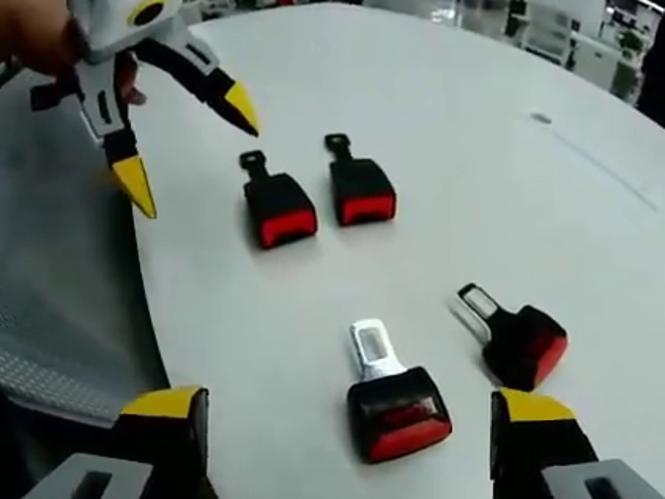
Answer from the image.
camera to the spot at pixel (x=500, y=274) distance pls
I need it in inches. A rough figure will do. 10
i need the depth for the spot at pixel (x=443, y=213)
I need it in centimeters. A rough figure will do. 31
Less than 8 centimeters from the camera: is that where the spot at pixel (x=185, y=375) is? Nope
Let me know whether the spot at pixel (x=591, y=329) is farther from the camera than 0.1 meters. Yep
